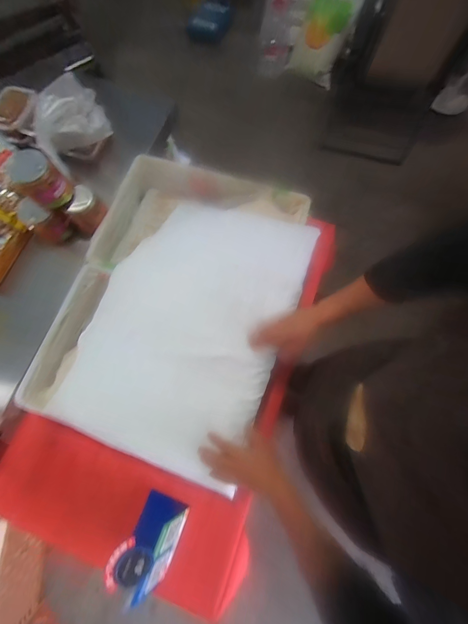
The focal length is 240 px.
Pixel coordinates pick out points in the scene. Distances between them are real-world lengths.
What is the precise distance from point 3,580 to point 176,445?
48.28 inches

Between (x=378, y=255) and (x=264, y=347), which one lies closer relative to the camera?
(x=264, y=347)

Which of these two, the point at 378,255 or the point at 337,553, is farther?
the point at 378,255

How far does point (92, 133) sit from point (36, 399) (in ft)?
2.60

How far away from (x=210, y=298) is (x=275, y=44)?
2.51 meters

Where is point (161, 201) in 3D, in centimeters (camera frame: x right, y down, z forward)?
(-26.8, -40.9, 88.9)

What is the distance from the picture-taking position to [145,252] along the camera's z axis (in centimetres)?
70.5

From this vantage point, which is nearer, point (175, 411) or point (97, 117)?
point (175, 411)

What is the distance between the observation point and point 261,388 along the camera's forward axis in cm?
57.7

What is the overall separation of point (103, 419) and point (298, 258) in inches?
26.33

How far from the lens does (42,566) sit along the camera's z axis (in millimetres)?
1171

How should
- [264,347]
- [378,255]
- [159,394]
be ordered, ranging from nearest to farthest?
[264,347] < [159,394] < [378,255]

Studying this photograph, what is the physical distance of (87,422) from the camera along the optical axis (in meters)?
0.57

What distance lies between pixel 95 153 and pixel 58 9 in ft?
2.73

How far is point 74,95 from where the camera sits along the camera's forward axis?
2.249 ft

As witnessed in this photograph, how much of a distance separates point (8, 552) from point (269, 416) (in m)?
1.43

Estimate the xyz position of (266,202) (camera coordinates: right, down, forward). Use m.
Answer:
(0.107, -0.363, 0.797)

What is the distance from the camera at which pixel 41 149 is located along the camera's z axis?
2.350 feet

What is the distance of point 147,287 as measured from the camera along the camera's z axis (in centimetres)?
71.0

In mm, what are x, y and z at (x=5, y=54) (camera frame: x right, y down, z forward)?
(-1091, -1231, 1147)

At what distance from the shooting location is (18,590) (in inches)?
41.41

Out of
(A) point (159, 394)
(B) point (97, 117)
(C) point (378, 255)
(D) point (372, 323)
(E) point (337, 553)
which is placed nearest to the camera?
(E) point (337, 553)

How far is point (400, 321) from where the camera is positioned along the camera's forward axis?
0.48 m
